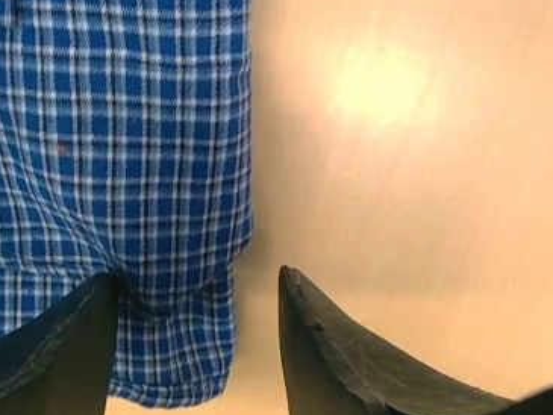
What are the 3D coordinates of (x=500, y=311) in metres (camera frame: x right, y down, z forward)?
(0.064, 0.030, 0.179)

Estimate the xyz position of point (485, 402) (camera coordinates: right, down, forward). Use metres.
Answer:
(0.024, 0.022, 0.070)

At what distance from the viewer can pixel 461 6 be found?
0.440 ft

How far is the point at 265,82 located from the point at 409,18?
0.112ft

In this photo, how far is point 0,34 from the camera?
0.370 ft

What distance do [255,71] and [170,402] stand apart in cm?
8.7

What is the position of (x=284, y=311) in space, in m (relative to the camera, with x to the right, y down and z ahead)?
(0.001, 0.024, 0.139)

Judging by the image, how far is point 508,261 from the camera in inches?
6.68

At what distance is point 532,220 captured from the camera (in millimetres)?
164

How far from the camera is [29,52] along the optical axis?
114 mm

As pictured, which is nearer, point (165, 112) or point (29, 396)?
point (29, 396)

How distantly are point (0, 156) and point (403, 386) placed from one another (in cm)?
9.8

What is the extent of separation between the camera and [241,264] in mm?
162

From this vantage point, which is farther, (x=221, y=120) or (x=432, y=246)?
(x=432, y=246)

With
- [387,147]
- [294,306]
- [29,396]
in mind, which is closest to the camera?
[29,396]

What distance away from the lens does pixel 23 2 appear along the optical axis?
0.364 feet

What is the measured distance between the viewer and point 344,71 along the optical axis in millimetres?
139

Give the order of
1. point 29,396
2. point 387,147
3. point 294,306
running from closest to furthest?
1. point 29,396
2. point 294,306
3. point 387,147

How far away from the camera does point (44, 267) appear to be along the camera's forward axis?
5.58 inches

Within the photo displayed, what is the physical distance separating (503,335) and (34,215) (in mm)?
137

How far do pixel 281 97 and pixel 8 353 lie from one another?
82 millimetres

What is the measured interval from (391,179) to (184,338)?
0.066 metres

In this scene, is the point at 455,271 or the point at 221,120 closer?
the point at 221,120
